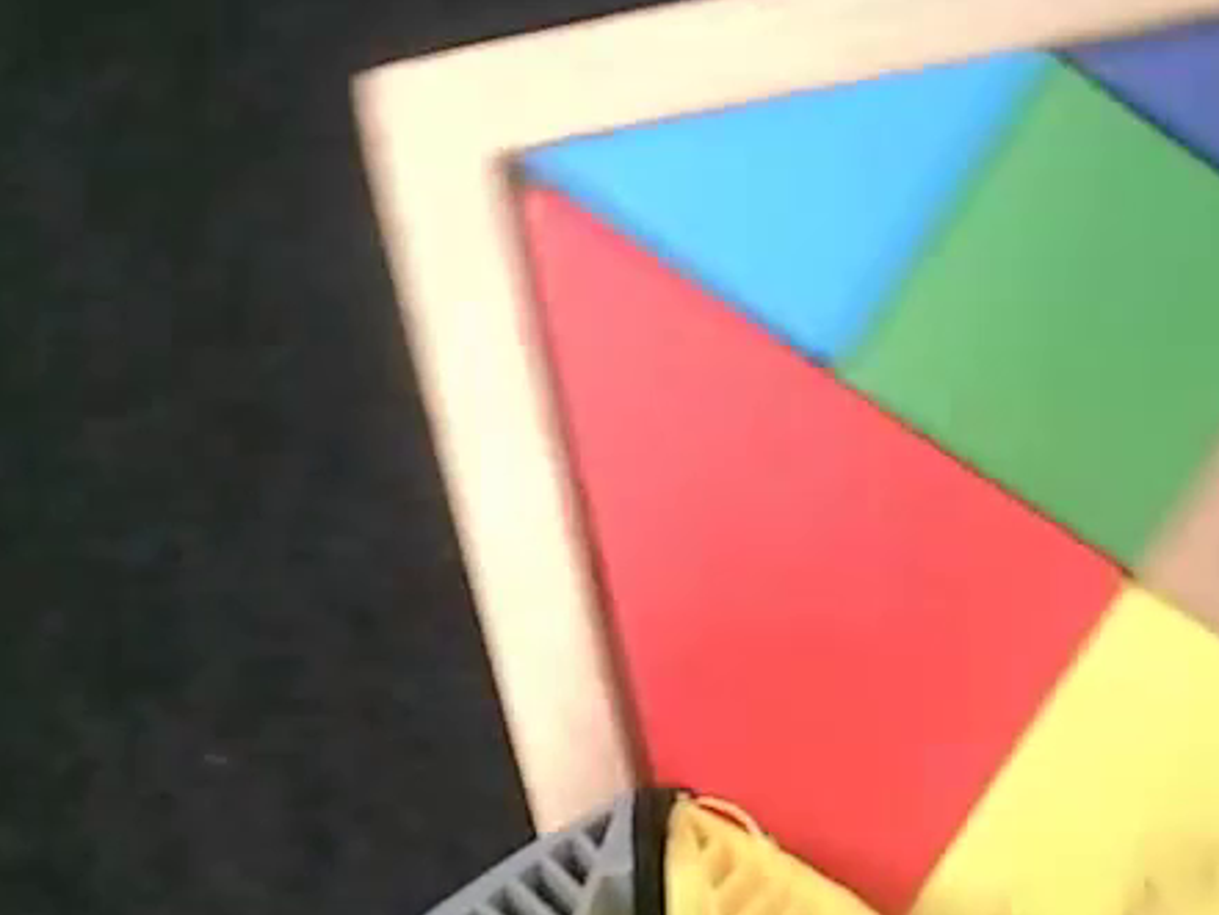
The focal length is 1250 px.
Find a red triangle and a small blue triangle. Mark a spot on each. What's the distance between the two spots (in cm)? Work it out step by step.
Red triangle: pixel (847, 620), depth ≈ 12.3 cm
Small blue triangle: pixel (797, 205), depth ≈ 11.9 cm
Difference across the image ≈ 3.9 cm
Depth difference = 12.3 - 11.9 = 0.4 cm
Straight-line distance = sqrt(difference across the image^2 + depth difference^2) = sqrt(3.9^2 + 0.4^2) = 3.9 cm
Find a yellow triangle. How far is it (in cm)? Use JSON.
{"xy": [1198, 863], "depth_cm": 12.7}
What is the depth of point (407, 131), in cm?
11.6
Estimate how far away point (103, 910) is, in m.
0.128
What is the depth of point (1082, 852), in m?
0.127
